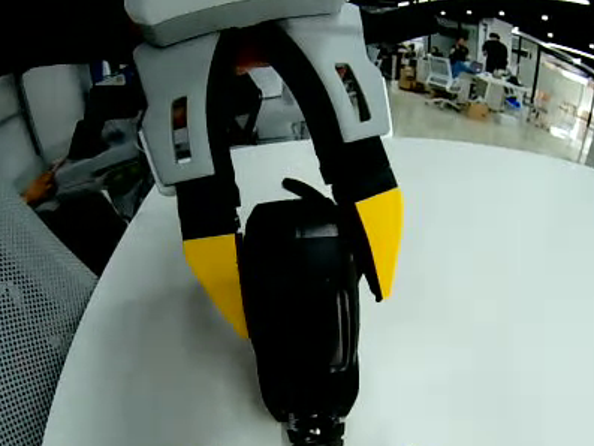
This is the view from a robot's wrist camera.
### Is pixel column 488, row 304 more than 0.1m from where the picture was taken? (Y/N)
Y

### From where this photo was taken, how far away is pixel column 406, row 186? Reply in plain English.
Its depth is about 0.336m.

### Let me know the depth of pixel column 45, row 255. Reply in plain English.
0.212m, roughly.

